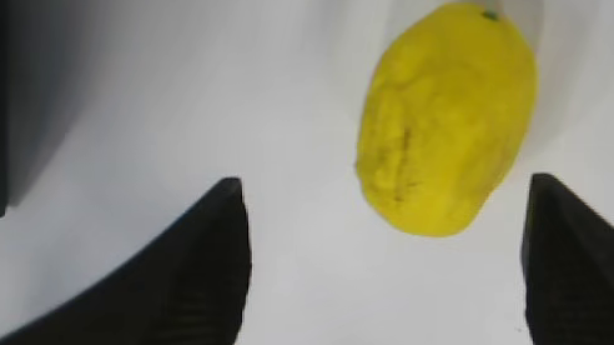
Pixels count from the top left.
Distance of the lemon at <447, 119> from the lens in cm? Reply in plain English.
The lemon at <447, 119> sits about 16.3cm away.
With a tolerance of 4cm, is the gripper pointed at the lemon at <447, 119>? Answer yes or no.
Yes
